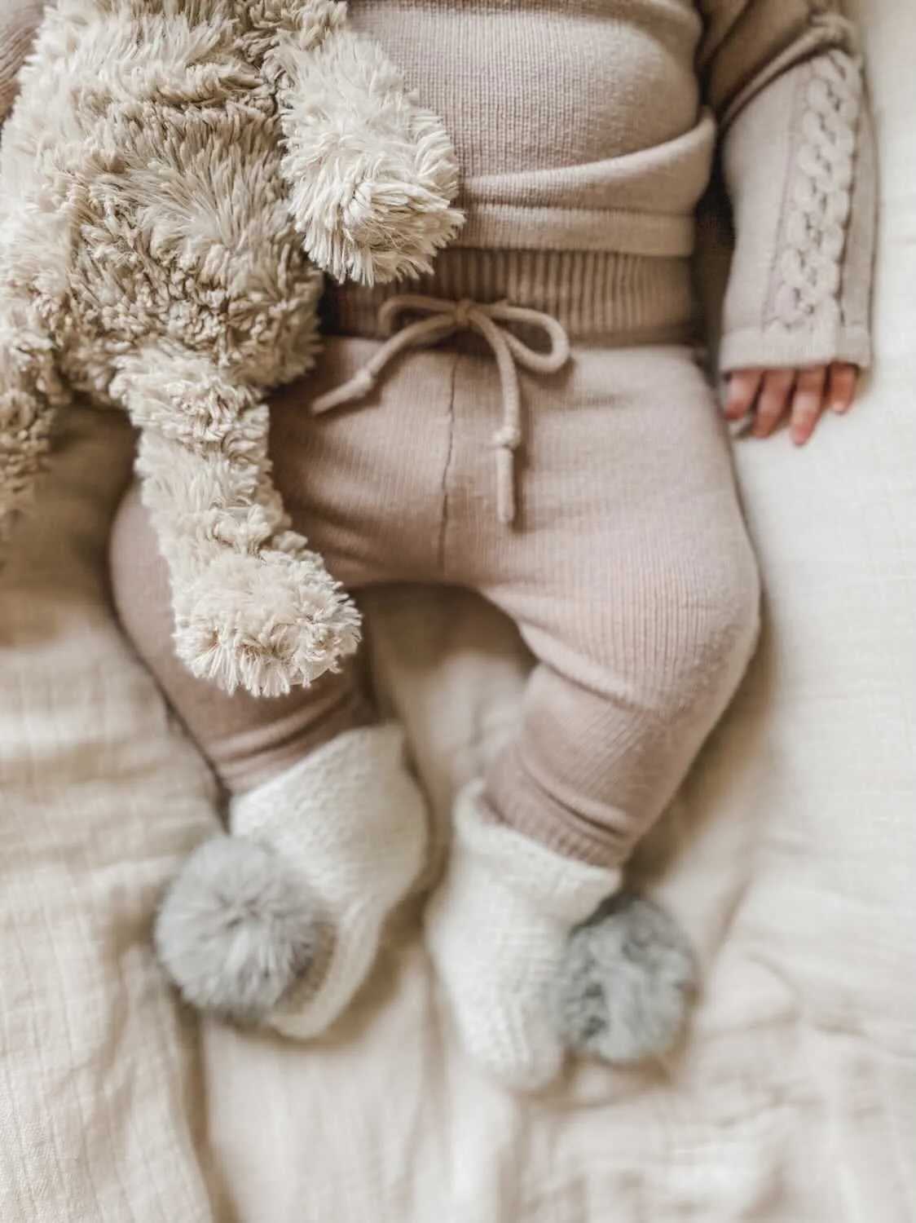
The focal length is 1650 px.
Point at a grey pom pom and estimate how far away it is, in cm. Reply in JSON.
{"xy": [239, 929], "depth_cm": 51.4}
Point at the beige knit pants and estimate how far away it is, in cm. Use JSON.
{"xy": [557, 570], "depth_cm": 51.2}
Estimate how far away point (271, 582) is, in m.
0.465
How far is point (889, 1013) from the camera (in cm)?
51.4
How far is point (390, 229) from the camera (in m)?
0.451
